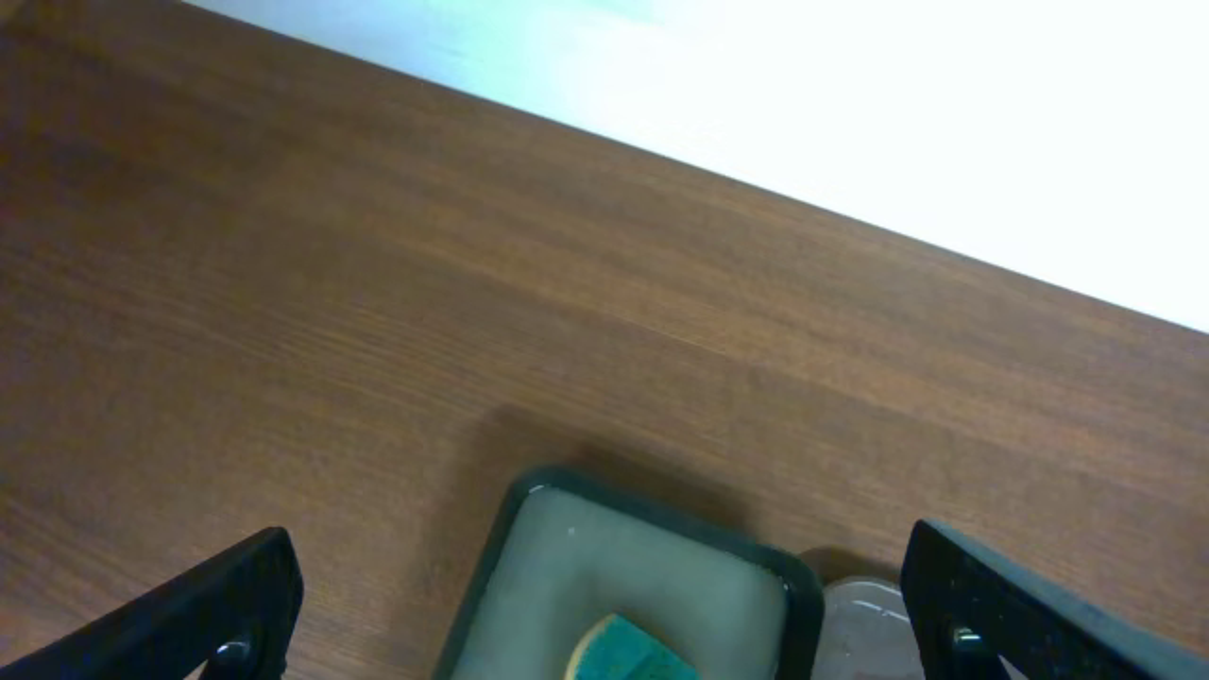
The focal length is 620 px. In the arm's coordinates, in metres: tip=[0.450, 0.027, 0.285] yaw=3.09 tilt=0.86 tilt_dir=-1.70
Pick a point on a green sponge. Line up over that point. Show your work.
Green sponge: pixel (618, 652)
Spot straight below the gripper: (553, 589)
Error right in the picture ~ 0.037 m
Error up in the picture ~ -0.031 m
Picture right, in the arm's axes = (cos(yaw), sin(yaw)) = (cos(3.09), sin(3.09)) = (-0.999, 0.052)
Picture up, in the arm's axes = (-sin(yaw), cos(yaw)) = (-0.052, -0.999)
Move = error right * picture right + error up * picture up = 0.037 * (-0.999, 0.052) + (-0.031) * (-0.052, -0.999) = (-0.035, 0.033) m
Target = tip + move = (0.450, 0.027) + (-0.035, 0.033) = (0.415, 0.060) m
Distance to move = sqrt((-0.035)**2 + 0.033**2) = 0.048 m
Lined up before moving (within 0.02 m)? 0.048 >= 0.02, so no
